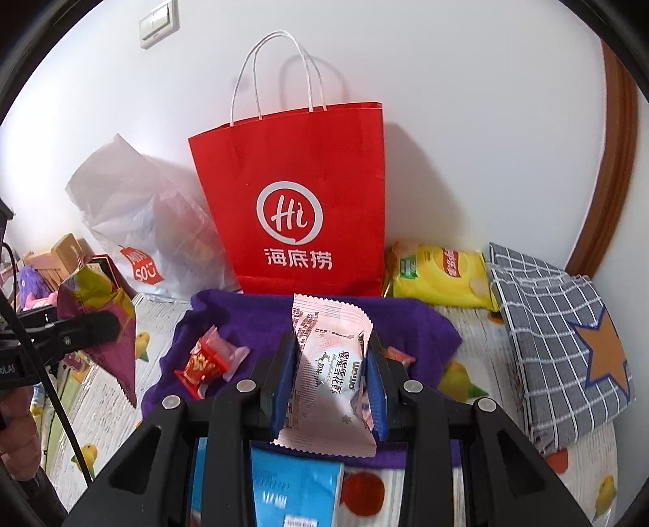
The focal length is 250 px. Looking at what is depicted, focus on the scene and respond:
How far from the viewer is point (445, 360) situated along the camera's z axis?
0.27 meters

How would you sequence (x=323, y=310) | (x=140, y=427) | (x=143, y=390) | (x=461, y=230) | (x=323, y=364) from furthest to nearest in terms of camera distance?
(x=461, y=230), (x=143, y=390), (x=323, y=310), (x=323, y=364), (x=140, y=427)

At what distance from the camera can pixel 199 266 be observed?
36.3cm

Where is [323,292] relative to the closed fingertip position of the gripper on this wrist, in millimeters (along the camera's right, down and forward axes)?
(-9, -12, 228)

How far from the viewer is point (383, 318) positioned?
1.090 ft

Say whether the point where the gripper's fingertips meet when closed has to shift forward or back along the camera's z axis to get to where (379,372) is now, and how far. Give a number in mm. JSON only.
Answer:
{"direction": "back", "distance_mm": 42}

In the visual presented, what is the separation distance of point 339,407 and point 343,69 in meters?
0.37

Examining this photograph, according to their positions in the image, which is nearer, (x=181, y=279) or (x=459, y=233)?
(x=181, y=279)

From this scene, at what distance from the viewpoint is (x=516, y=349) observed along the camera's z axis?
236 millimetres

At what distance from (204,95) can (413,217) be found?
1.305ft

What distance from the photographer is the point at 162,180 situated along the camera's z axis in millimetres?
298

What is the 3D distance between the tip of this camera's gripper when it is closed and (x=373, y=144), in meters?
0.19

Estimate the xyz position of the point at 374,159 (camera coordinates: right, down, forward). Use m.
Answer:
(0.044, -0.114, 0.222)

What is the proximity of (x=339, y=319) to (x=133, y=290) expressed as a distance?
0.90m

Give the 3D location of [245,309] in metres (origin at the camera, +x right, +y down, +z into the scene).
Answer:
(-0.129, 0.051, 0.366)

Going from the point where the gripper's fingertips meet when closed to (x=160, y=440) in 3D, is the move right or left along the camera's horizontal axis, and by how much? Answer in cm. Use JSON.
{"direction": "left", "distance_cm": 4.9}

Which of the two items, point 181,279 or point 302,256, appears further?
point 181,279

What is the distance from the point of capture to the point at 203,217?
1.217 feet

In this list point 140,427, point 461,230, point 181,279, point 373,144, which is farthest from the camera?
point 461,230

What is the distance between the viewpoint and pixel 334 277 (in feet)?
1.10

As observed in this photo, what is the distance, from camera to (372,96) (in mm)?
272

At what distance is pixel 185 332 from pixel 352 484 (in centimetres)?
29.2

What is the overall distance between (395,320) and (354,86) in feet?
1.07

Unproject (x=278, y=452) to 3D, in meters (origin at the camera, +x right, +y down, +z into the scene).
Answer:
(-0.047, 0.159, 0.181)

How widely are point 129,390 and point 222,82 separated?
0.40 meters

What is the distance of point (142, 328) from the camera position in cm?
36.5

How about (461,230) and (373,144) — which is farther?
(461,230)
